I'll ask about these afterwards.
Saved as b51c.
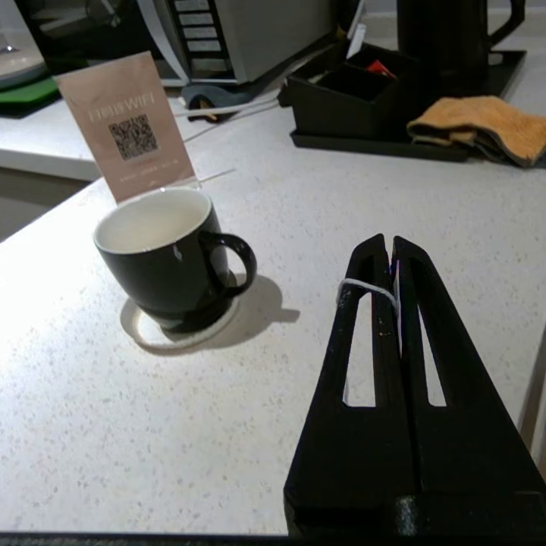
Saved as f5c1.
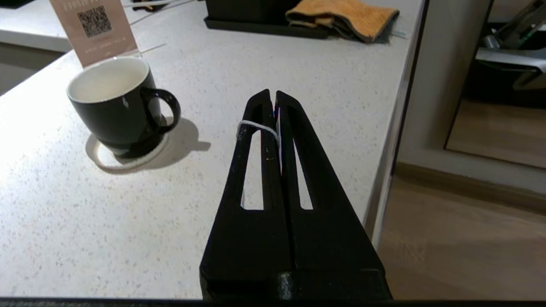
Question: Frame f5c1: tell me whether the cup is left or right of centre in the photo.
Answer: left

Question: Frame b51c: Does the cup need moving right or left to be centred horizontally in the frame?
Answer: right

